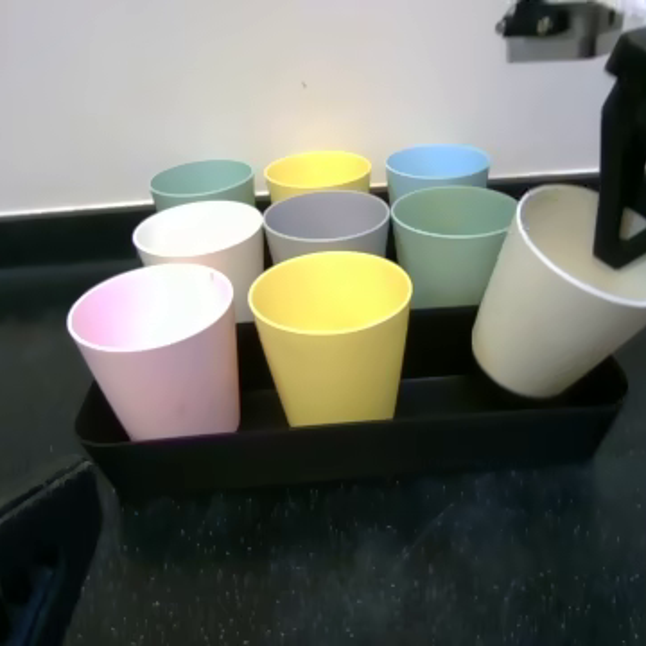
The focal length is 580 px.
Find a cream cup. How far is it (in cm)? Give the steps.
Location: (562, 295)
Edge pixels: (499, 256), (627, 342)
Size in pixels = sqrt((627 - 499)^2 + (342 - 256)^2) = 154 px
Real size: about 6.3 cm
Depth = focal length * real size / size in pixels = 580 * 6.3 / 154 = 23.7 cm
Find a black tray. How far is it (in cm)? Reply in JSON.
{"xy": [357, 447], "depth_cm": 26.5}
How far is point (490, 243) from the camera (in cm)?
31.0
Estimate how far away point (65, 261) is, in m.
0.490
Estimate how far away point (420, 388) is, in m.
0.331
